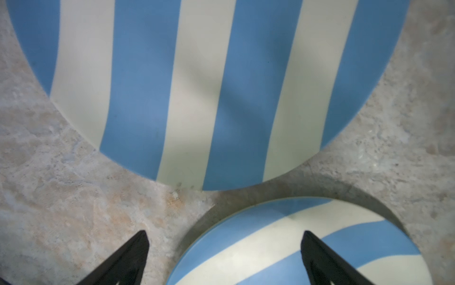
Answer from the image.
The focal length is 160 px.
How much reach is still needed along the approach axis to get level with the plate @ 209,92?
1. 4 cm
2. 6 cm
1
Before approaching the plate @ 209,92, how far must I move horizontally and vertically to be lined up?
1. 1 cm to the left, 7 cm up
2. 1 cm to the left, 7 cm down
1
